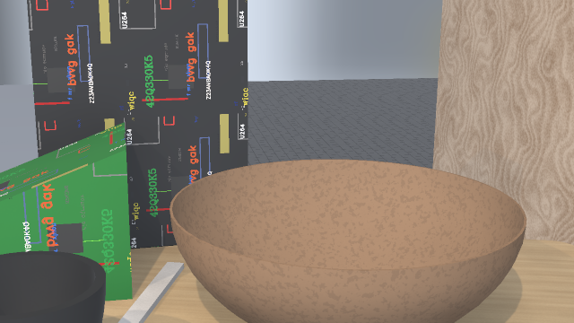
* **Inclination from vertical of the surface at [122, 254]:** 0°
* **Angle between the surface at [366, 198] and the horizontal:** 64°
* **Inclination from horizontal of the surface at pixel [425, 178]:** 84°
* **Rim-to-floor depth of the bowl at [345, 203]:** 5 centimetres
